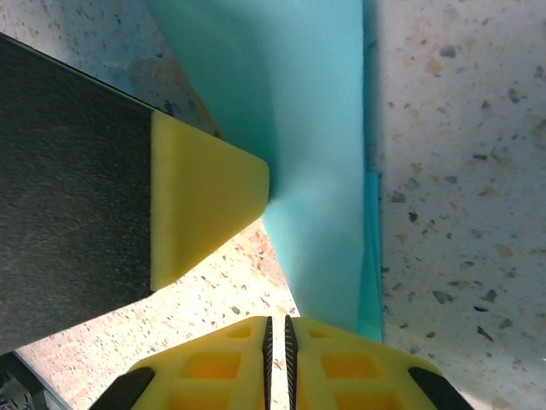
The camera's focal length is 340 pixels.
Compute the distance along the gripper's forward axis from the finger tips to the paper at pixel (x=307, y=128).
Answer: Approximately 18 mm.
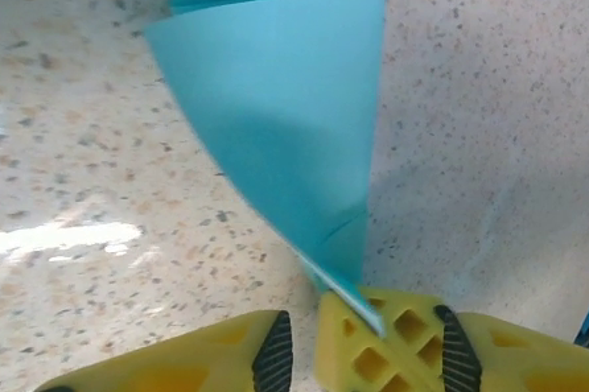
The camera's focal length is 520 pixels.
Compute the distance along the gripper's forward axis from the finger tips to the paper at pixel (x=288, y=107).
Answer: Approximately 87 mm.
